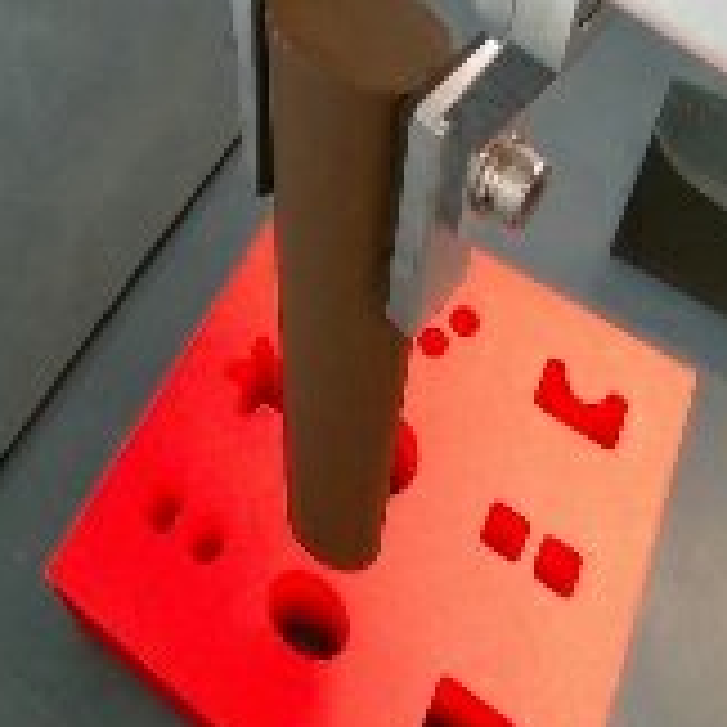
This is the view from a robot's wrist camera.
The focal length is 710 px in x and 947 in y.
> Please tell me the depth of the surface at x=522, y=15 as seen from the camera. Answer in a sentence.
The surface at x=522, y=15 appears at a camera distance of 10.6 cm.
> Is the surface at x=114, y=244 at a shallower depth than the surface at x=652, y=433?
No.
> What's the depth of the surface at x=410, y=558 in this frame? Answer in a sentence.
In this image, the depth of the surface at x=410, y=558 is roughly 31.4 cm.
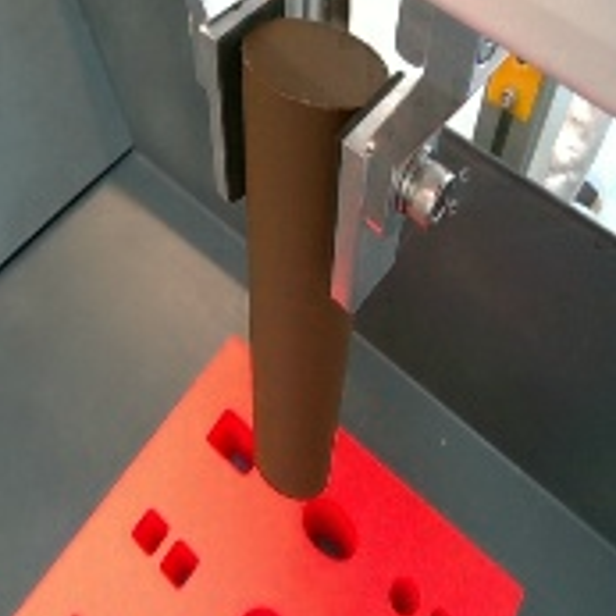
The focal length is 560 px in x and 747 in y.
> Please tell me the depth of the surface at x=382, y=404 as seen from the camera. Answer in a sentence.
The surface at x=382, y=404 appears at a camera distance of 44.4 cm.
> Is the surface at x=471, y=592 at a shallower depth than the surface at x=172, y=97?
Yes.
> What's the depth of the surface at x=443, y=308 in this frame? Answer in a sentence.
In this image, the depth of the surface at x=443, y=308 is roughly 41.1 cm.
